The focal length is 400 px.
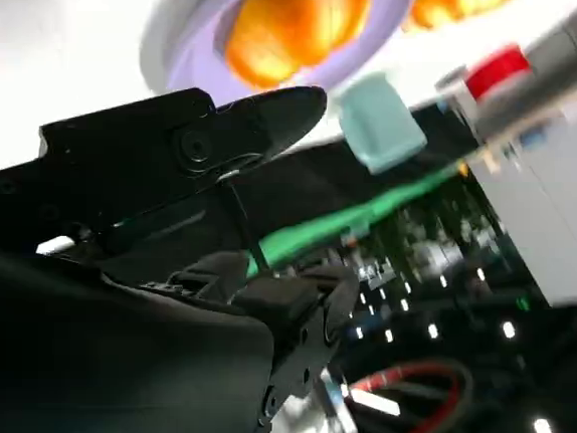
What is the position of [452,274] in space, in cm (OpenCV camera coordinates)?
(179.3, 64.0, 431.4)

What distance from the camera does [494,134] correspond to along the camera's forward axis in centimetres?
186.9

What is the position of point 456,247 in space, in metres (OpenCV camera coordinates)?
(1.773, 0.331, 4.175)

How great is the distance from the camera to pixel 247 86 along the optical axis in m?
0.339

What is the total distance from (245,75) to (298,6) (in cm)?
5.9

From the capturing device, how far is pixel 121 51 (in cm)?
23.2

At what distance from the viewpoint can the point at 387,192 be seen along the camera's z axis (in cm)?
102.1

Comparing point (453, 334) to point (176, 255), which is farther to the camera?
point (453, 334)

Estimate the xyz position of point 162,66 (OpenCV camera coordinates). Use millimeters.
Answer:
(-84, -100, 264)

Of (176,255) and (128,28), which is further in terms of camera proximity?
(176,255)

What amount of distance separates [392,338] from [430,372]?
1.849 ft

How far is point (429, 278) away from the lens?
444.5cm

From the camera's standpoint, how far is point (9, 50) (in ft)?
0.637

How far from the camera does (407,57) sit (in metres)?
0.479

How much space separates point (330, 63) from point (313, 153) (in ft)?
2.039

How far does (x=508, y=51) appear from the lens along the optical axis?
25.50 inches

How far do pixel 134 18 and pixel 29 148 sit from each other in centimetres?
13.0

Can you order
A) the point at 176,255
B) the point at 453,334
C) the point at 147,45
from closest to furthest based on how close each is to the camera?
the point at 147,45 < the point at 176,255 < the point at 453,334

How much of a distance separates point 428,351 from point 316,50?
15.881ft

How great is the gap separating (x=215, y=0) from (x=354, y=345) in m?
5.071

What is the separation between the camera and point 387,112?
0.469 meters

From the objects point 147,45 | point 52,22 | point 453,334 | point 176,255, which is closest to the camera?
point 52,22

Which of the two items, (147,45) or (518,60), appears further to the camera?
(518,60)
